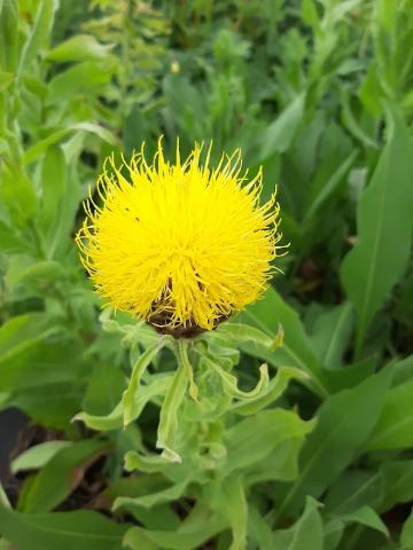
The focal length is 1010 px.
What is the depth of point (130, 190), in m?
0.384
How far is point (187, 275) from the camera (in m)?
0.366
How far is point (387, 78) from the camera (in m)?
0.591
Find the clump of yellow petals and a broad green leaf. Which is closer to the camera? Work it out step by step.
Clump of yellow petals: pixel (180, 238), depth ≈ 37.1 cm
Broad green leaf: pixel (339, 435), depth ≈ 52.1 cm
Comparison: 37.1 < 52.1
Answer: clump of yellow petals
